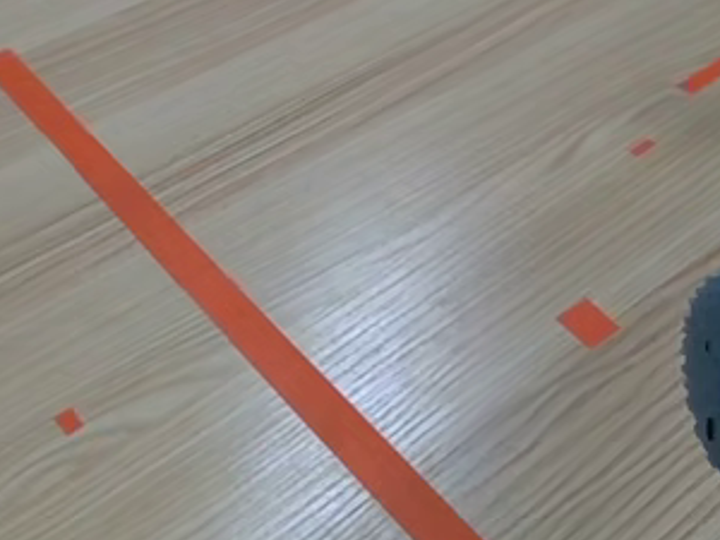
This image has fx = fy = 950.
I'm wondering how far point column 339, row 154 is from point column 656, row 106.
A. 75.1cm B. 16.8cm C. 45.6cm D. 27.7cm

B

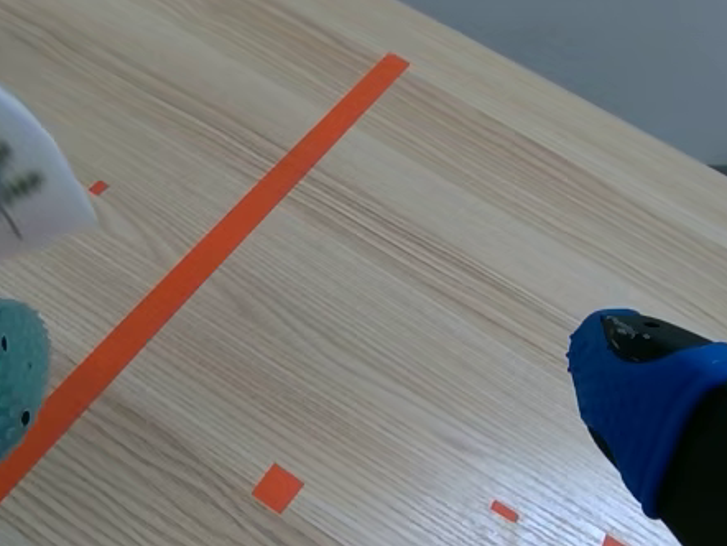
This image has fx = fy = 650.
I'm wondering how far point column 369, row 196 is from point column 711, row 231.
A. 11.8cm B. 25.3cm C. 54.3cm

B

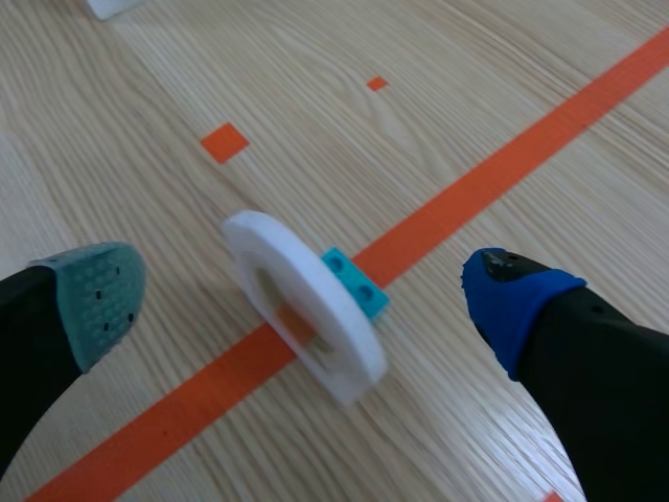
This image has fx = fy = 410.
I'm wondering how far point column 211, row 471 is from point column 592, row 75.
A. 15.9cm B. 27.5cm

B

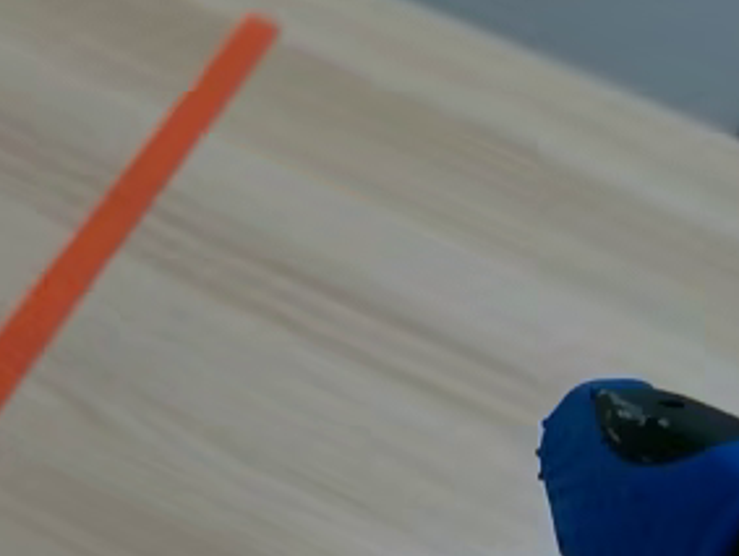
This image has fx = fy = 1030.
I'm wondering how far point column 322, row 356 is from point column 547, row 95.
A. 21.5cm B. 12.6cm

A

